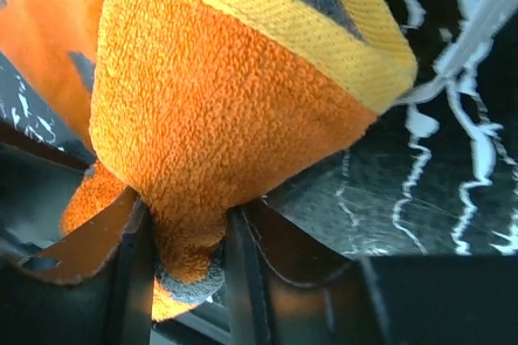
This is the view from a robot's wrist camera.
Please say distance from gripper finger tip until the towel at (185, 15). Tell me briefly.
My estimate: 6.6 cm.
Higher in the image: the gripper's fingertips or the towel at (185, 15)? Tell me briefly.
In the image, the towel at (185, 15) appears higher than the gripper's fingertips.
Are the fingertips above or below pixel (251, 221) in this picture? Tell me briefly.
In the picture, the fingertips are above pixel (251, 221).
